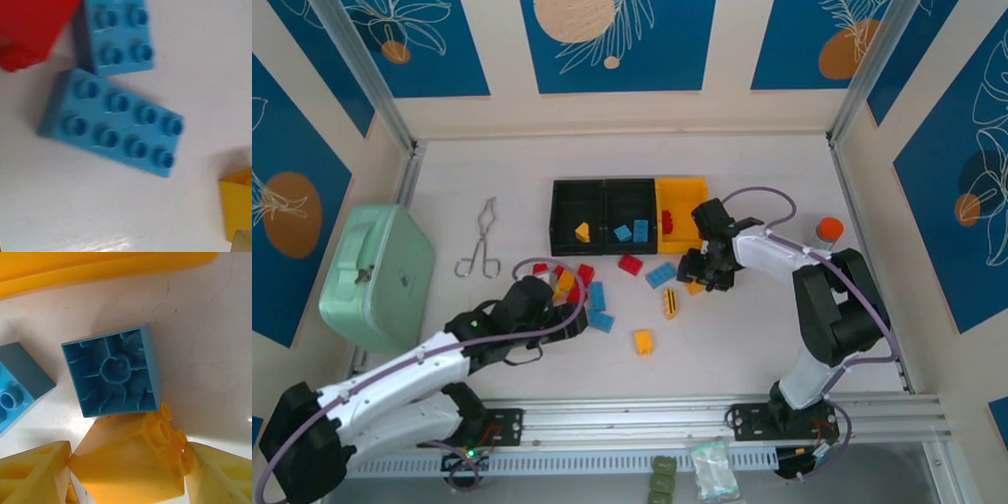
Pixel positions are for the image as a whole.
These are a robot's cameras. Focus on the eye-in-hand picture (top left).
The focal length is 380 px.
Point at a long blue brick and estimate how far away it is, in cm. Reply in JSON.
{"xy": [111, 123], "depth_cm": 16.4}
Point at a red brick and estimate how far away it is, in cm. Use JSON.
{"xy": [22, 1], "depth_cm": 13.3}
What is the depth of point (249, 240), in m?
0.08
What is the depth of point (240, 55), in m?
0.23
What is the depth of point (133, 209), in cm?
19.3
